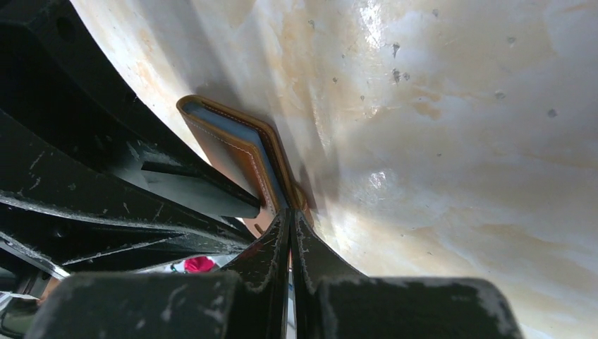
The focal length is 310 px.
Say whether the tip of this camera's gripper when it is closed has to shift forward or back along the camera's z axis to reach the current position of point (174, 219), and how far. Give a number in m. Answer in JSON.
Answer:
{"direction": "back", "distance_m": 0.027}

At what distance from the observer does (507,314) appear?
1.23 inches

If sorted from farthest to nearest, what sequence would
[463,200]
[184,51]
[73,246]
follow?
[184,51] > [73,246] > [463,200]

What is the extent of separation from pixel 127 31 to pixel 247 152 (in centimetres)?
12.2

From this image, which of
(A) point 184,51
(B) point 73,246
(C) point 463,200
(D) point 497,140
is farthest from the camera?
(A) point 184,51

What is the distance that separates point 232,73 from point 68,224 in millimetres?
92

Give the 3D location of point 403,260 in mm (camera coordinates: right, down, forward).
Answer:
(50, 43, 147)

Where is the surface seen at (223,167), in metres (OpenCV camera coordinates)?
(-0.044, -0.003, 0.180)

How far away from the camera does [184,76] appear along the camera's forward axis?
0.573 feet

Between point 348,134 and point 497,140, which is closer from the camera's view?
point 497,140

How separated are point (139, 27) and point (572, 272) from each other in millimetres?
219

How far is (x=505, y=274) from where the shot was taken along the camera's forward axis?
105 millimetres

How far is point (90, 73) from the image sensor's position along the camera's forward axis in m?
0.107

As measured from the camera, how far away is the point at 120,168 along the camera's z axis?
13.9 centimetres

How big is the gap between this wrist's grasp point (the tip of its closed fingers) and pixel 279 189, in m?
0.021

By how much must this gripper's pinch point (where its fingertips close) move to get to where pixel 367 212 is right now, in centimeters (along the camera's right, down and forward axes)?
(3.5, -0.2, -1.0)

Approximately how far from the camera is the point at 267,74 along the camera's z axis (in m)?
0.120

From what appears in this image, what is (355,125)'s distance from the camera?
0.105 meters

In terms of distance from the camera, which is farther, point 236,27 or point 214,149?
point 214,149

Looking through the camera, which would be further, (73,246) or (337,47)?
(73,246)

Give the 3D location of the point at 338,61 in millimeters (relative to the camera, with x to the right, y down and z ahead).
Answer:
(12, -33, 91)

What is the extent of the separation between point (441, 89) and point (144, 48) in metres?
0.182

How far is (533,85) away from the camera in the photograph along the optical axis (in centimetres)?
6.1

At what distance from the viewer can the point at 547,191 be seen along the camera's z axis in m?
0.074

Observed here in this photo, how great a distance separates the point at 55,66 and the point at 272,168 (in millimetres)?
94

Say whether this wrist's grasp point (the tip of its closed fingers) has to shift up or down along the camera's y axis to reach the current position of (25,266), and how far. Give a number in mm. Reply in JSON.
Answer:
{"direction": "down", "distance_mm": 18}

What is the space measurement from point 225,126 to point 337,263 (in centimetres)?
9.7
